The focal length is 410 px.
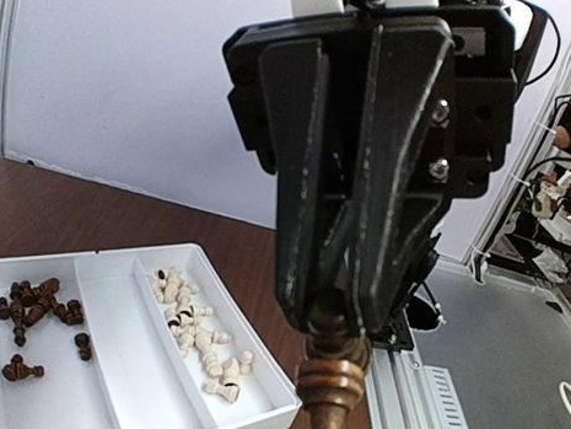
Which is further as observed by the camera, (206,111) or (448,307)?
(206,111)

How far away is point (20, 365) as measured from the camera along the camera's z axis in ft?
1.055

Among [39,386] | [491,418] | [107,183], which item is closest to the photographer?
[39,386]

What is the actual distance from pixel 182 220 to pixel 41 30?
1.509 ft

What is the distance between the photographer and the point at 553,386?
0.507 m

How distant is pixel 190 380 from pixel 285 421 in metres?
0.097

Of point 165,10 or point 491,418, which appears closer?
point 491,418

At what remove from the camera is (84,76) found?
0.674 metres

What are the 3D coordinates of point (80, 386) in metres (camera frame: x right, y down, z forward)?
(-0.199, 0.159, 0.339)

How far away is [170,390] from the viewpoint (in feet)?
1.217

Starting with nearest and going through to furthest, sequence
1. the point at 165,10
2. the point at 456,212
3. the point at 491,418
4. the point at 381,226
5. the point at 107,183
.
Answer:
the point at 381,226
the point at 491,418
the point at 165,10
the point at 107,183
the point at 456,212

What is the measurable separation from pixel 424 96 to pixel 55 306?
43.7 centimetres

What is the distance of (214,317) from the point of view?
472 mm

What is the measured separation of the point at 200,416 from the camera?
1.143 ft

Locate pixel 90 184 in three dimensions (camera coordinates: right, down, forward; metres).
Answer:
(-0.344, -0.055, 0.675)

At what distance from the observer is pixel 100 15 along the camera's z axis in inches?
24.65

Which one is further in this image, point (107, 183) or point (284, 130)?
point (107, 183)

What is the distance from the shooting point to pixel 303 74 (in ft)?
0.363

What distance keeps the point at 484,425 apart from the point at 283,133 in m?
0.483

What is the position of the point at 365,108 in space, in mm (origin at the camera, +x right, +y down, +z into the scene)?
(19, -26, 98)

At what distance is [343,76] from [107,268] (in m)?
0.442

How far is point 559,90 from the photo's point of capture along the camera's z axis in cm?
62.2
